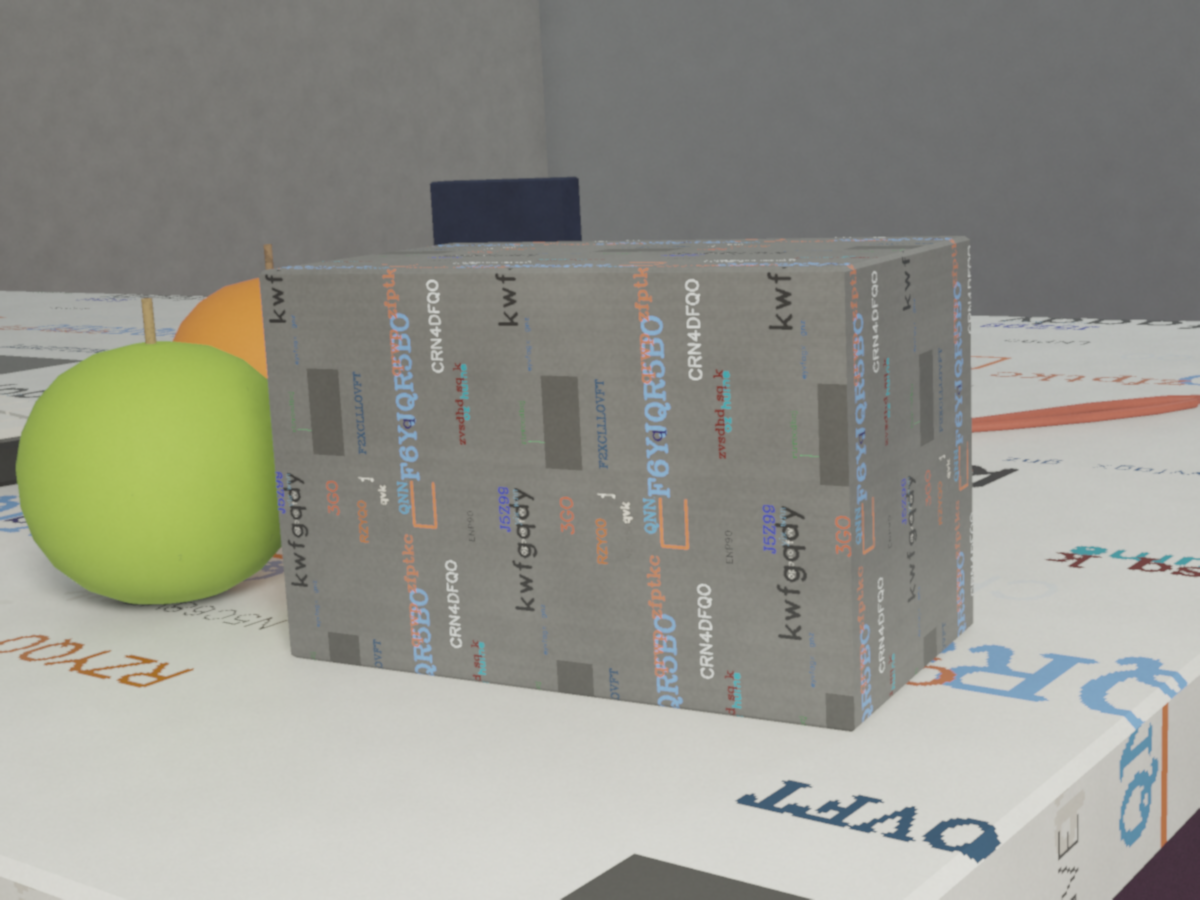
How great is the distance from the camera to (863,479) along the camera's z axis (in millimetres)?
284

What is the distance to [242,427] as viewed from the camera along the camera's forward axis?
372mm

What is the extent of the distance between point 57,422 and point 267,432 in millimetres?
44

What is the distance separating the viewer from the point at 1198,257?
13.374 ft

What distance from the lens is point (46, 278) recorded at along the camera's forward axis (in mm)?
3886

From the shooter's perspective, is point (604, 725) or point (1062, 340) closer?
point (604, 725)

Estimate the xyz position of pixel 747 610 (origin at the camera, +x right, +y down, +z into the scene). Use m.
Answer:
(0.025, 0.027, 0.292)

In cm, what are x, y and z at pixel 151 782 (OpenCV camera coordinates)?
(-7.3, 5.4, 28.0)

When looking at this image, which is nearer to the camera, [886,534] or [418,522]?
[886,534]

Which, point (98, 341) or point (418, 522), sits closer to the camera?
point (418, 522)

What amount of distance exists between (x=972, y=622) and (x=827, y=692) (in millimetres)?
66

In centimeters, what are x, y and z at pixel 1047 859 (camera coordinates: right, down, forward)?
(6.8, 6.2, 26.0)

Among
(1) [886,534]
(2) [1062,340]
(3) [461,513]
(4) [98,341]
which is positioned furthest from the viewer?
(4) [98,341]

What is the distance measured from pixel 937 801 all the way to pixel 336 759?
99mm

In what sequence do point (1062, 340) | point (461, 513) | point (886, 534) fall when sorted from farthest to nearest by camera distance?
point (1062, 340)
point (461, 513)
point (886, 534)

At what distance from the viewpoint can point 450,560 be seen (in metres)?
0.320

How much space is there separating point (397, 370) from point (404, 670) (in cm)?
5.9

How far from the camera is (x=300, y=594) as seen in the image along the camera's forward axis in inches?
13.38

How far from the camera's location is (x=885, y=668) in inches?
11.73

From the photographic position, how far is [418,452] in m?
0.319

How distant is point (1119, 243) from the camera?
13.740 ft

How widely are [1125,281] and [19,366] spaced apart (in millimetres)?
3710

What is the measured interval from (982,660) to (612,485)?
0.080m
